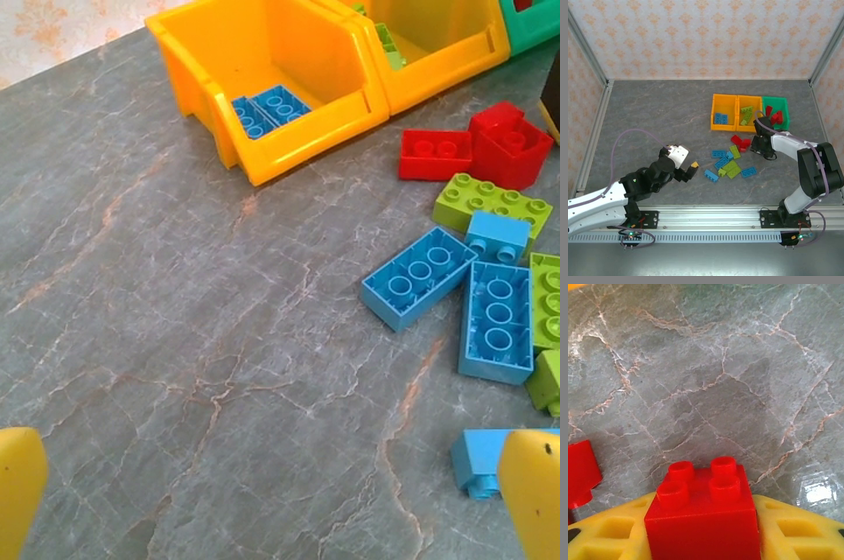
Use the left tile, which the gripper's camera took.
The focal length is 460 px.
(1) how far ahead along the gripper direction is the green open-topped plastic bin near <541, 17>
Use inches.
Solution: 14.2 inches
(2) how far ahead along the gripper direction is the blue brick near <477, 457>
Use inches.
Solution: 3.0 inches
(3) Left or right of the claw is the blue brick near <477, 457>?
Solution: right
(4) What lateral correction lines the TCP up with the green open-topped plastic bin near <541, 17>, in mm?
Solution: right: 217 millimetres
